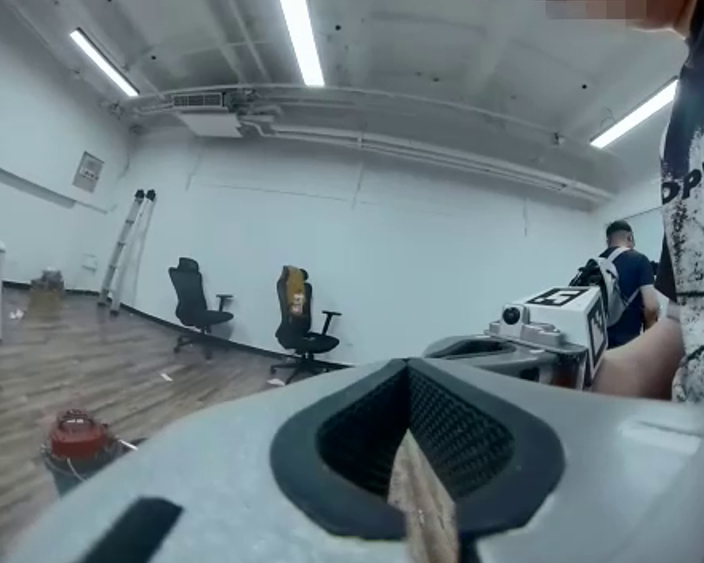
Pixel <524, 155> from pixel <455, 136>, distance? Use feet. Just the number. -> 3.6
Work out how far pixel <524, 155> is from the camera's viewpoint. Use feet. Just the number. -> 8.5
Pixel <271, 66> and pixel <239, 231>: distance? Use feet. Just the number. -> 7.2
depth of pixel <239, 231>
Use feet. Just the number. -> 10.5
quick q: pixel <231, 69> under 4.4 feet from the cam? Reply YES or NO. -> NO.
